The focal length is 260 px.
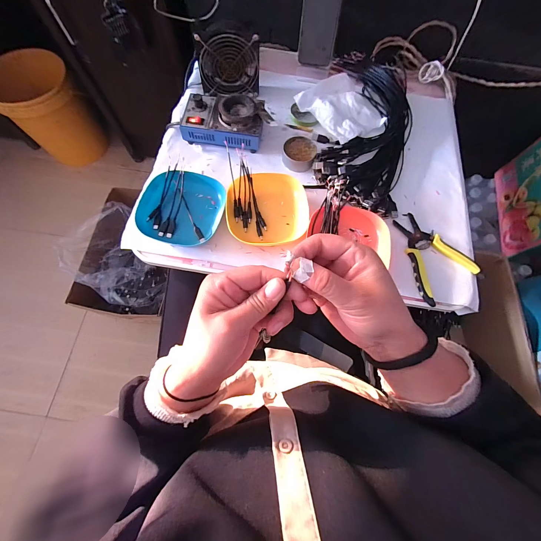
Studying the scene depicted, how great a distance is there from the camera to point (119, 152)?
1.092m

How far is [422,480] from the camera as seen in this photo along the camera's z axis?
0.644 ft

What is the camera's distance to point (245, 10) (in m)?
0.580

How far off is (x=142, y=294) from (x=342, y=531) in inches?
28.04

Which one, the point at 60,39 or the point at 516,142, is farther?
the point at 516,142

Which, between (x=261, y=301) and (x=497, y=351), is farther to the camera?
(x=497, y=351)

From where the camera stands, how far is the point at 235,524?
0.167 m

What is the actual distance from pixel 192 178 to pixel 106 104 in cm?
70.3

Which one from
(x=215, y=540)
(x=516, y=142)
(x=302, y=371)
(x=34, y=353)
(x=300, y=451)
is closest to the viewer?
(x=215, y=540)

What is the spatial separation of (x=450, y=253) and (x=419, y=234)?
0.204 ft

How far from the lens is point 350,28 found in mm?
598

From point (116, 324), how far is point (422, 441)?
939 millimetres

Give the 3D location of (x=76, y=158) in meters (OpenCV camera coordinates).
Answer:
(-0.799, -0.461, 1.059)

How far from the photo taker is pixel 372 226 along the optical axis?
0.454 metres

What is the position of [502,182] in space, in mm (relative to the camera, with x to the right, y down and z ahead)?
(743, -282, 826)

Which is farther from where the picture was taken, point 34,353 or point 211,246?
point 34,353

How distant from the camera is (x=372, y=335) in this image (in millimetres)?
211

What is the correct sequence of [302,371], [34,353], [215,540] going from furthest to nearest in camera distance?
[34,353]
[302,371]
[215,540]

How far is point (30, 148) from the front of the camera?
1109mm

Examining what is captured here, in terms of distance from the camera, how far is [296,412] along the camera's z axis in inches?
10.16

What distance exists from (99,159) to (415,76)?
1.164 metres

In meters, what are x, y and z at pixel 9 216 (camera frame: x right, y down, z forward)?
(-1.048, -0.218, 1.033)

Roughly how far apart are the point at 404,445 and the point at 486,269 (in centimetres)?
63.8
